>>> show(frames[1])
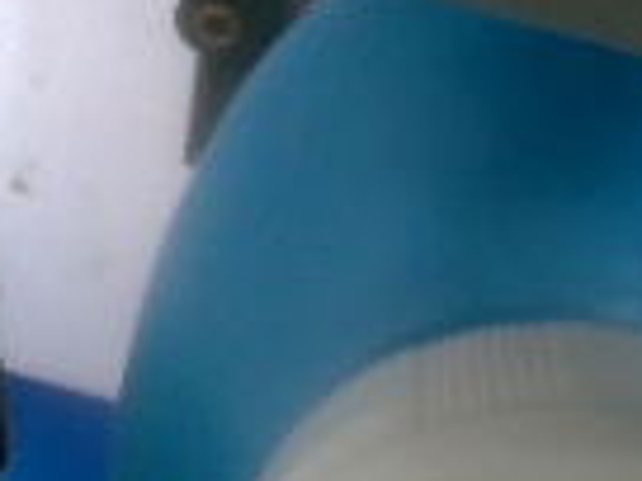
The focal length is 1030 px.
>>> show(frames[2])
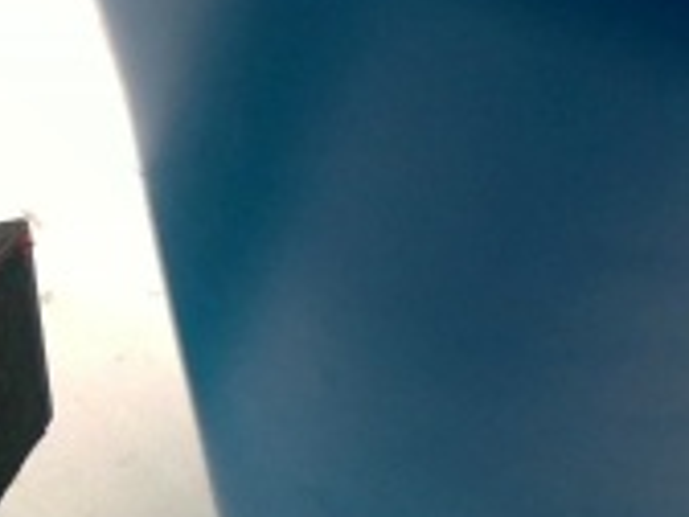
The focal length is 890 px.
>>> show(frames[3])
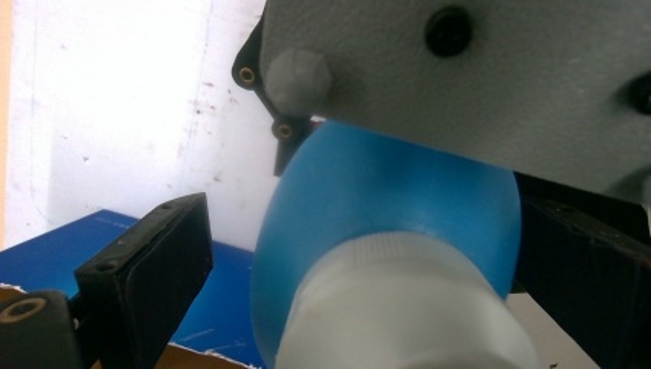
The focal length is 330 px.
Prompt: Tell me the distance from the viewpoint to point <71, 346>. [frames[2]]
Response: roughly 0.185 m

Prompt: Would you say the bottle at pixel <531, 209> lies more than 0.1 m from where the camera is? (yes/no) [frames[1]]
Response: no

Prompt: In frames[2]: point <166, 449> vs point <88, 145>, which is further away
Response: point <88, 145>

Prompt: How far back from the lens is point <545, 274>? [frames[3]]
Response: roughly 0.080 m

